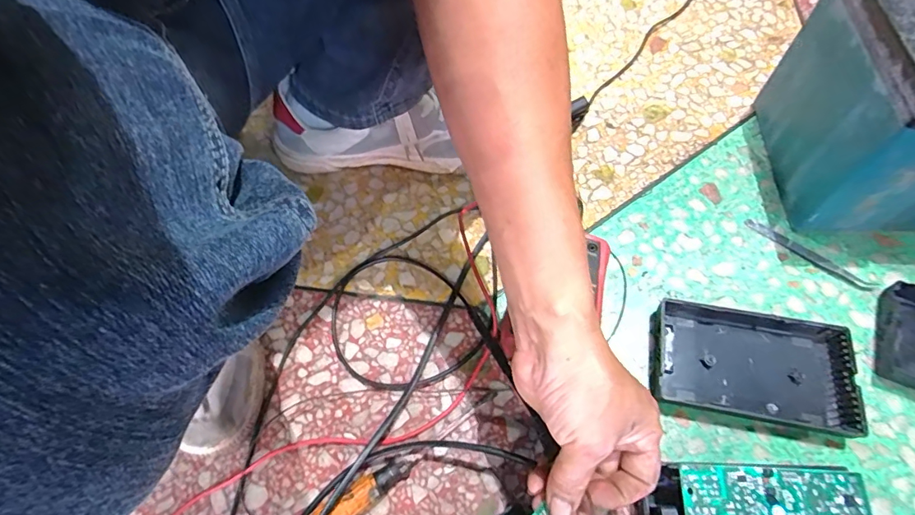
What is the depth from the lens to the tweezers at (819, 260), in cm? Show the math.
Opposite edges: (745, 220), (874, 290)
Actual size across the view ≈ 13.8 cm
Size in pixels = √((874 - 745)² + (290 - 220)²) = 147 px
Focal length ≈ 470 px
Depth = focal length × actual size / size in pixels = 470 × 13.8 / 147 = 44.1 cm
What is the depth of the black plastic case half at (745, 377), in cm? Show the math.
Opposite edges: (649, 354), (860, 388)
Actual size across the view ≈ 18.0 cm
Size in pixels = √((860 - 649)² + (388 - 354)²) = 214 px
Depth = focal length × actual size / size in pixels = 470 × 18.0 / 214 = 39.5 cm
